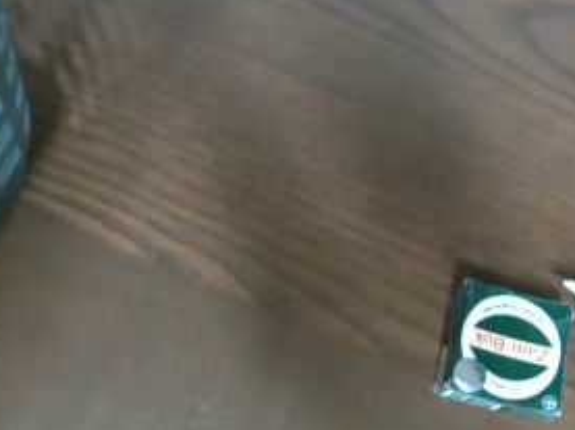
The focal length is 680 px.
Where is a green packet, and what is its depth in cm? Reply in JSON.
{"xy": [505, 327], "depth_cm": 35.9}
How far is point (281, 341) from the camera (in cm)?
37.2
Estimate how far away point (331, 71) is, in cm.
42.6
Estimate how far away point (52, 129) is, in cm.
39.3
